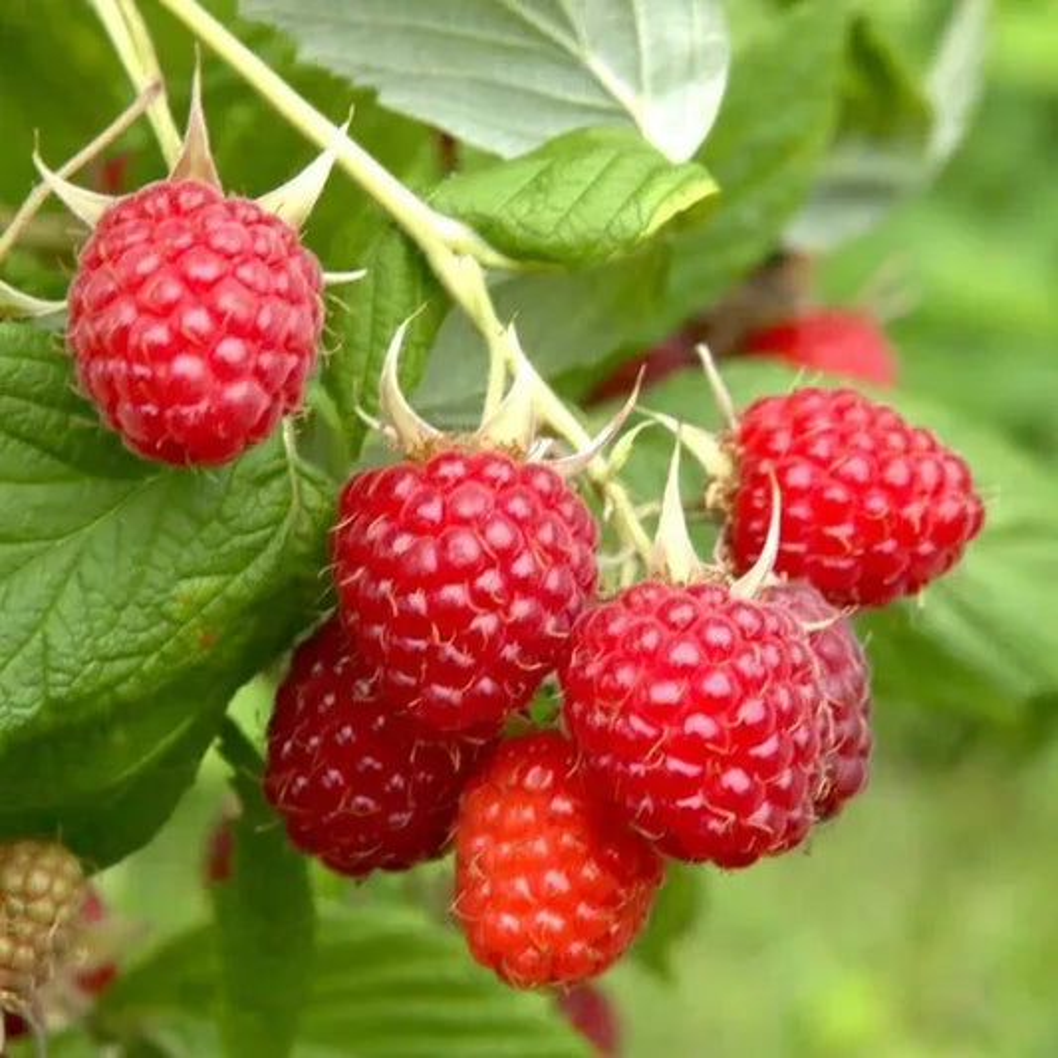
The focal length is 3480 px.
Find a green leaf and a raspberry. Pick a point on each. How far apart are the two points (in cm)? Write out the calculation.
Green leaf: pixel (263, 920), depth ≈ 29.4 cm
Raspberry: pixel (461, 580), depth ≈ 24.8 cm
Gap in the image plane ≈ 3.4 cm
Depth gap = 29.4 - 24.8 = 4.6 cm
Distance = √(gap in the image plane² + depth gap²) = √(3.4² + 4.6²) = 5.7 cm
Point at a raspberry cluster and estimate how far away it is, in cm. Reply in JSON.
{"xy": [628, 669], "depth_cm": 24.6}
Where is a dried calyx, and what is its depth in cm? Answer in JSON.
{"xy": [195, 171], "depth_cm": 25.1}
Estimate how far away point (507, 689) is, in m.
0.25
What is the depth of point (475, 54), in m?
0.29
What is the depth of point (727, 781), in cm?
24.7
